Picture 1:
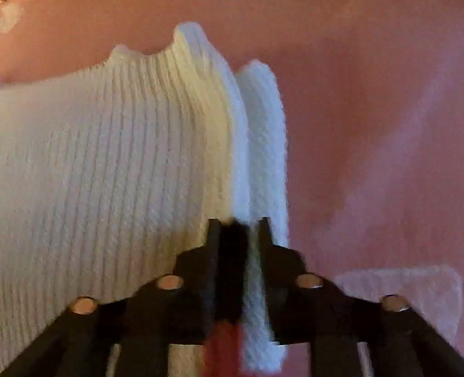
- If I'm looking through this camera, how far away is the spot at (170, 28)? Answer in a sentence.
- The depth is 9 inches.
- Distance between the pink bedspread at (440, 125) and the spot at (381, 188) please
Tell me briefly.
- Around 4 inches, point to point.
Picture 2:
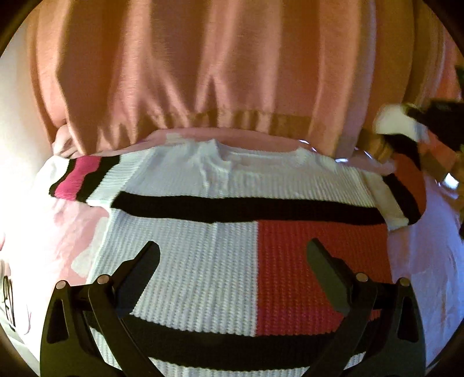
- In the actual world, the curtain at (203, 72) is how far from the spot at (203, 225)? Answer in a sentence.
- The distance is about 12 inches.
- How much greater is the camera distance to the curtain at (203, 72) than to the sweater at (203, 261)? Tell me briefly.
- Estimated 4 inches.
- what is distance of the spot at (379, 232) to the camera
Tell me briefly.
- Estimated at 8 inches.
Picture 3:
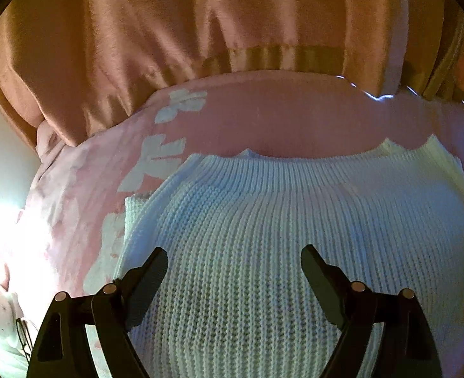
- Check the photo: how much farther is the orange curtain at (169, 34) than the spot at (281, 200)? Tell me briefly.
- About 2 inches.
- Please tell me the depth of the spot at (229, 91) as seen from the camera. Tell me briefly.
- 13 inches.
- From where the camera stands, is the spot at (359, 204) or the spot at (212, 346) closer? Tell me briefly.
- Closer: the spot at (212, 346)
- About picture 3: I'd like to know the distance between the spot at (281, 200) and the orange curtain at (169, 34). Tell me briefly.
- Looks like 12 inches.
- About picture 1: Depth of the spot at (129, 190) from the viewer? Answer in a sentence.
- I'd estimate 6 inches.
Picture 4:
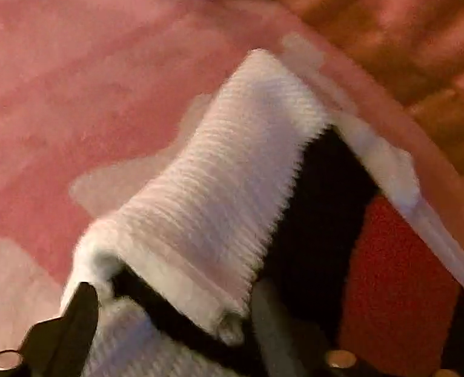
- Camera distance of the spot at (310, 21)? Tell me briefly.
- Somewhere near 11 inches.
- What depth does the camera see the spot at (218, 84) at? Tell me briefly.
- Somewhere near 9 inches.
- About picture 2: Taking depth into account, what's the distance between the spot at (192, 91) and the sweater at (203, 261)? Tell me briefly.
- Estimated: 13 inches.
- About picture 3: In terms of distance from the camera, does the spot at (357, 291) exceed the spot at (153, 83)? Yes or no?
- no
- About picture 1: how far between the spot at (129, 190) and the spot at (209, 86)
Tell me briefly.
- Roughly 3 inches.
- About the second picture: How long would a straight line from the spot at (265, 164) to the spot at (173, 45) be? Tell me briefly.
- Roughly 12 inches.
